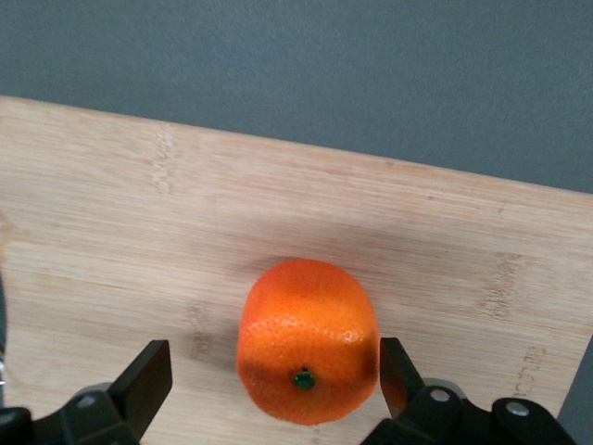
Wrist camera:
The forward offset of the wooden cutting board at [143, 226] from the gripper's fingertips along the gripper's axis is 3.1cm.
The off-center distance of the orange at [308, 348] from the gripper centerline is 1.4cm right.
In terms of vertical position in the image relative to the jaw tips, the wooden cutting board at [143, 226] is further up.
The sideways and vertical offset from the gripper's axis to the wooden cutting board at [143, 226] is 7.2cm left and 6.0cm up.
